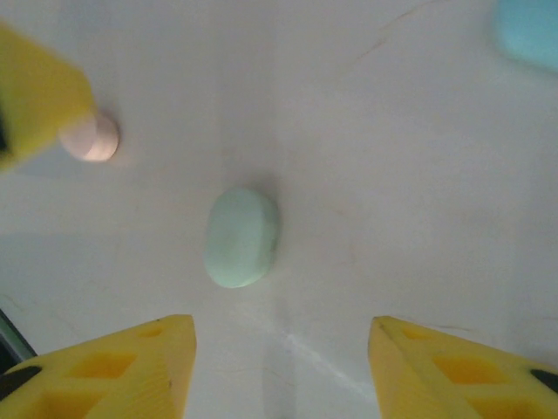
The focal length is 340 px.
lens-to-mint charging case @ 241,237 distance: 21.2 cm
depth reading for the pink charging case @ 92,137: 27.2 cm
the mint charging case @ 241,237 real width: 4.6 cm
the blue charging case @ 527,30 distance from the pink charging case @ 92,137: 28.4 cm
